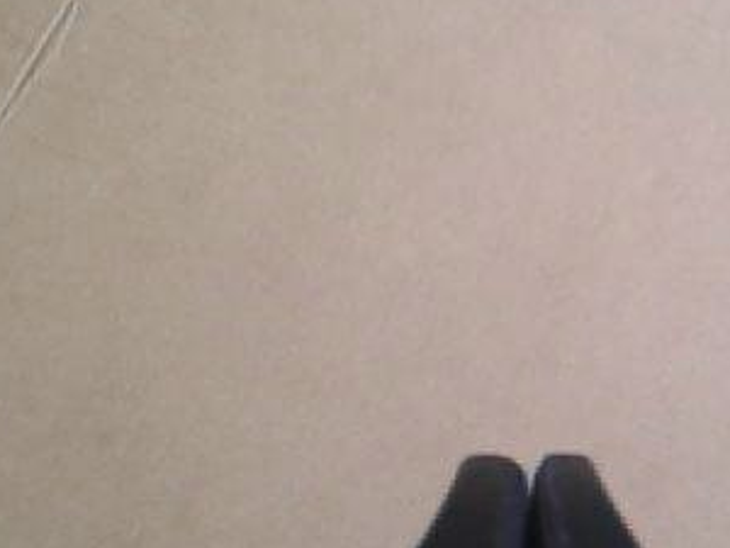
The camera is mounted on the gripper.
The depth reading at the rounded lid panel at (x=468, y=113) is 13.9 inches.
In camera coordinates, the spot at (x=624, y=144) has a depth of 13.6 inches.
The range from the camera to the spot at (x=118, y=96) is 14.3 inches.
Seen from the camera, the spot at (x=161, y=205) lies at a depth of 13.8 inches.
